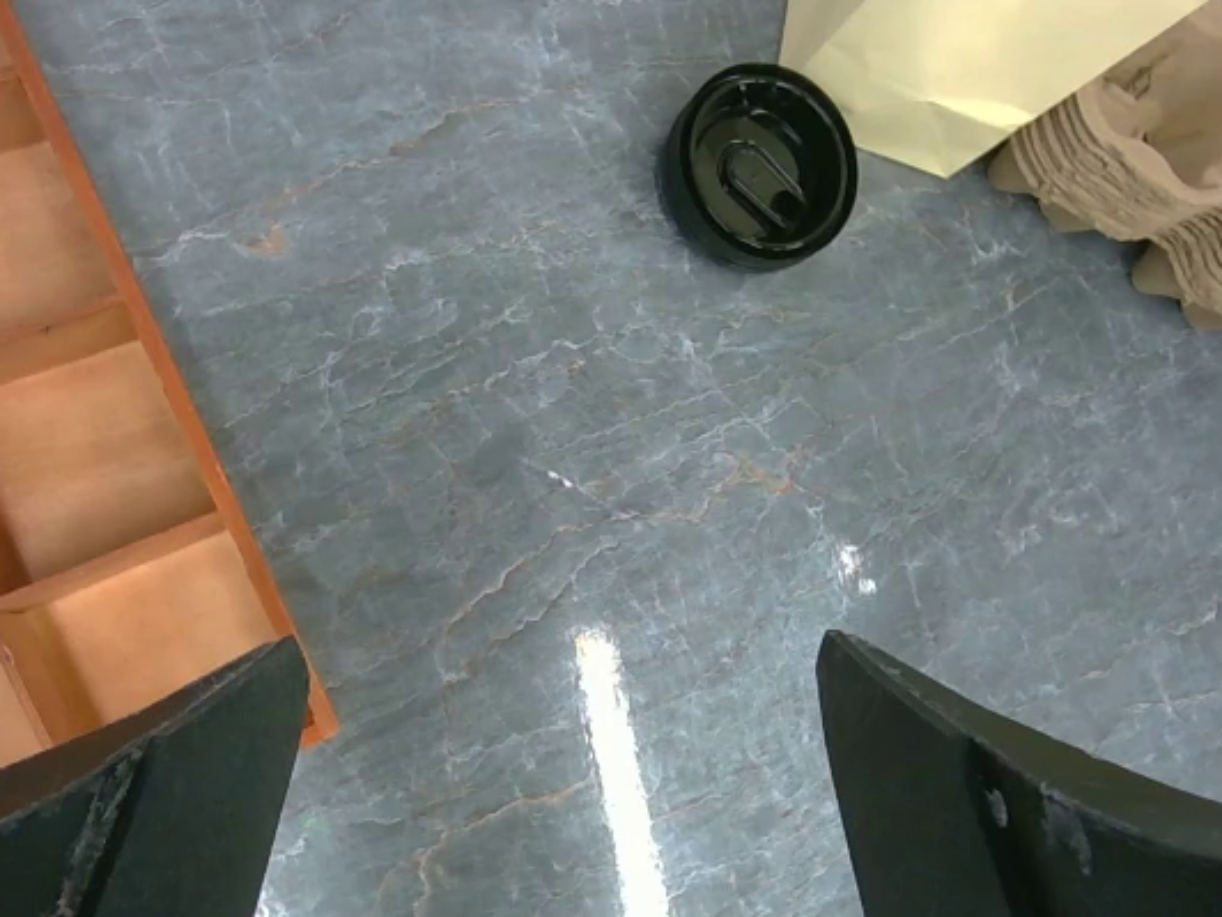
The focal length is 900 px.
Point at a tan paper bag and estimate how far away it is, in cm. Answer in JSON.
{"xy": [936, 72], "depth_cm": 39.4}
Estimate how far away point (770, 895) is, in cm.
42.5
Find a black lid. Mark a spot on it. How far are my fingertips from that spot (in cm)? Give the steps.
Where the fingertips would meet: pixel (558, 658), depth ≈ 14.9 cm
Black lid: pixel (756, 164), depth ≈ 42.1 cm
Forward = object depth − fingertip depth = 42.1 − 14.9 = 27.2 cm
Right of the fingertips ≈ 9.0 cm
Down from the fingertips ≈ -19.8 cm
Total distance = √(forward² + right² + down²) = √(27.2² + 9.0² + (-19.8)²) = 34.8 cm
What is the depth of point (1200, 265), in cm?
45.4
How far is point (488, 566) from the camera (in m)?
0.40
